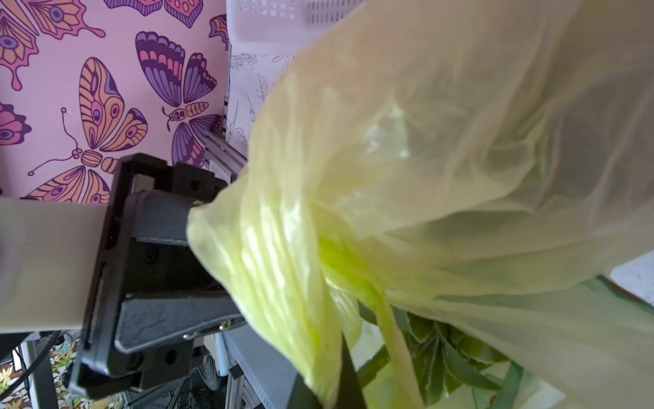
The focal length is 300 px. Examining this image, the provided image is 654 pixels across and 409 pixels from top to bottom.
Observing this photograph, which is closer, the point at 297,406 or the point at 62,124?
the point at 297,406

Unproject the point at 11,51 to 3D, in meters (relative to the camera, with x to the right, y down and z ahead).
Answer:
(-0.495, -0.224, 0.451)

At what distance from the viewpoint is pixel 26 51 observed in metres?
0.461

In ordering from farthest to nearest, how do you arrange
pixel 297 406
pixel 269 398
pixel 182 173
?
pixel 269 398
pixel 182 173
pixel 297 406

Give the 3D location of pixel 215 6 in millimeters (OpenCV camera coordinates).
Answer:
(-239, -395, 612)

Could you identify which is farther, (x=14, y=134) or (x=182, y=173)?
(x=14, y=134)

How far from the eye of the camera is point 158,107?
632mm

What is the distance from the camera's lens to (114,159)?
62.4cm

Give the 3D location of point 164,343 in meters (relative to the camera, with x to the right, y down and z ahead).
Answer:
(-0.068, 0.053, 0.130)

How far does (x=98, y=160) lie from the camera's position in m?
0.605

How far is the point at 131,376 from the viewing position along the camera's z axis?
14.4 cm

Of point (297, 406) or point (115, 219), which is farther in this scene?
point (115, 219)

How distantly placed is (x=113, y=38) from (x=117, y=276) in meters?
0.584

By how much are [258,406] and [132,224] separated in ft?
2.531

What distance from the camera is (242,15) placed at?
380 mm

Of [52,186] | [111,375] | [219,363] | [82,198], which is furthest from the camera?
[219,363]

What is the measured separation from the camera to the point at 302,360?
0.259 ft

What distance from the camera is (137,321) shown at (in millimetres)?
125

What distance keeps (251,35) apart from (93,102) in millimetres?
378

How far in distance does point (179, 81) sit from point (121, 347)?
2.095 feet

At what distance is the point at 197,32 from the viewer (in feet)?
2.009

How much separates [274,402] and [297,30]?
0.717 metres

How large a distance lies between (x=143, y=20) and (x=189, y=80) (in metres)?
0.133
